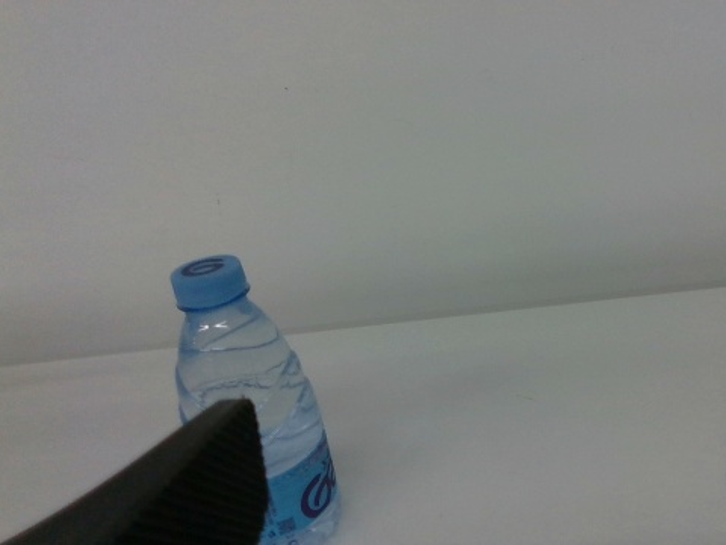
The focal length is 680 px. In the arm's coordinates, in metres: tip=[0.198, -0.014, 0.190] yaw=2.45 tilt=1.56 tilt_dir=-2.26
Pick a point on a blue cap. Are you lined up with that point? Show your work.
Blue cap: at (209, 282)
Going straight down, the gripper lands: below the image
Error right in the image ≈ -0.134 m
Error up in the image ≈ 0.202 m
Image right, in the arm's axes = (cos(yaw), sin(yaw)) = (cos(2.45), sin(2.45)) = (-0.770, 0.638)
Image up, in the arm's axes = (-sin(yaw), cos(yaw)) = (-0.638, -0.770)
Move = error right × image right + error up × image up = -0.134 × (-0.770, 0.638) + 0.202 × (-0.638, -0.770) = (-0.026, -0.241) m
Goal = tip + move = (0.198, -0.014) + (-0.026, -0.241) = (0.172, -0.255) m
Length of the move = √((-0.026)² + (-0.241)²) = 0.242 m
Lined up (within 0.02 m)? 0.242 ≥ 0.02, so no
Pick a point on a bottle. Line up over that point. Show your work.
Bottle: at (236, 356)
Going straight down, the gripper lands: below the image
Error right in the image ≈ -0.124 m
Error up in the image ≈ 0.189 m
Image right, in the arm's axes = (cos(yaw), sin(yaw)) = (cos(2.45), sin(2.45)) = (-0.770, 0.638)
Image up, in the arm's axes = (-sin(yaw), cos(yaw)) = (-0.638, -0.770)
Move = error right × image right + error up × image up = -0.124 × (-0.770, 0.638) + 0.189 × (-0.638, -0.770) = (-0.025, -0.225) m
Goal = tip + move = (0.198, -0.014) + (-0.025, -0.225) = (0.173, -0.239) m
Length of the move = √((-0.025)² + (-0.225)²) = 0.226 m
Lined up before moving (within 0.02 m)? 0.226 ≥ 0.02, so no
